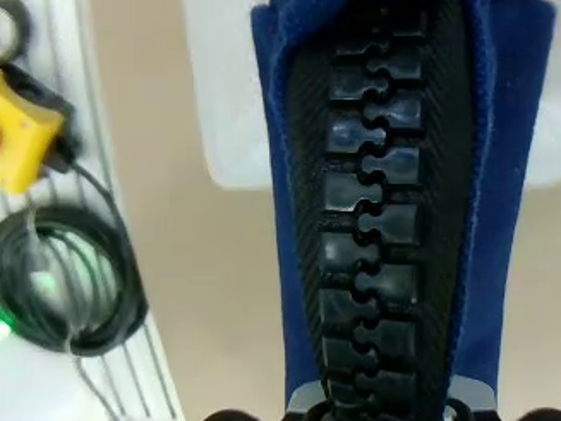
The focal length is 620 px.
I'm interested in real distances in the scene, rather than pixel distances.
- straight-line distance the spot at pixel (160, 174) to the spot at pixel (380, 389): 28.9 cm
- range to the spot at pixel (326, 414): 10.2 cm
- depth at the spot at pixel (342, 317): 8.5 cm
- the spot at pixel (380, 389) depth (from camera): 8.5 cm
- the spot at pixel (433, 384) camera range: 8.5 cm
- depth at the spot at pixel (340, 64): 8.0 cm
